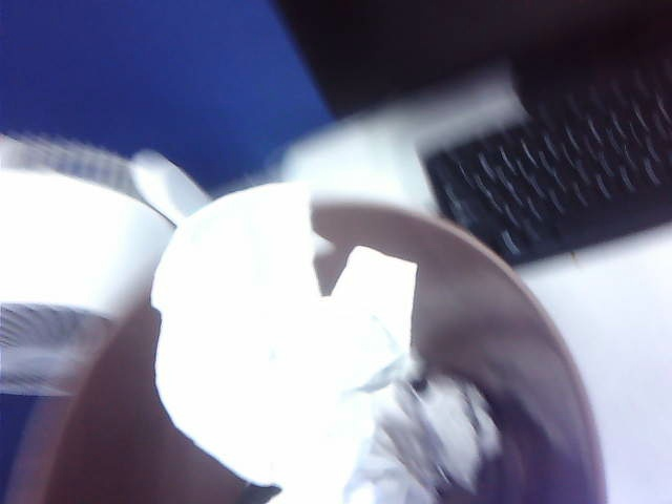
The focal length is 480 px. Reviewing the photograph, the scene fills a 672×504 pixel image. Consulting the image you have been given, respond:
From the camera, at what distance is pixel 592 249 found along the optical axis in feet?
1.26

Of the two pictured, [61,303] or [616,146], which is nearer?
[61,303]

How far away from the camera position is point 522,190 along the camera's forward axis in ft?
1.34

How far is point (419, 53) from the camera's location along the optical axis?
324 millimetres

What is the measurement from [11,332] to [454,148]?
15.10 inches

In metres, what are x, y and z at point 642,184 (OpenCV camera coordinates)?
(0.237, -0.055, 0.382)

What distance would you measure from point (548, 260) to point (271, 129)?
33.6cm

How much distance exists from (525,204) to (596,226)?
0.186ft

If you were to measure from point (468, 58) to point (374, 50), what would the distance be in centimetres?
7.1

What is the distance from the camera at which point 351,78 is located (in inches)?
13.14

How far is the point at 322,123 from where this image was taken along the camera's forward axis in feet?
1.84

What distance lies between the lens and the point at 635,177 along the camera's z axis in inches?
15.18

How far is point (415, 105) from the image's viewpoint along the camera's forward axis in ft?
1.74

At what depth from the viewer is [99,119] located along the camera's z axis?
50.4cm

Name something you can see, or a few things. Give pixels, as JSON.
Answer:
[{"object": "can", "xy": [545, 315]}]

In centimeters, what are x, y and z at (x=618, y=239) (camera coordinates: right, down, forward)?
(21.7, -1.1, 37.9)

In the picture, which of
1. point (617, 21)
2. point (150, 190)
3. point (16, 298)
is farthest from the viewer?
point (617, 21)

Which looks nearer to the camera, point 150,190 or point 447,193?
point 150,190
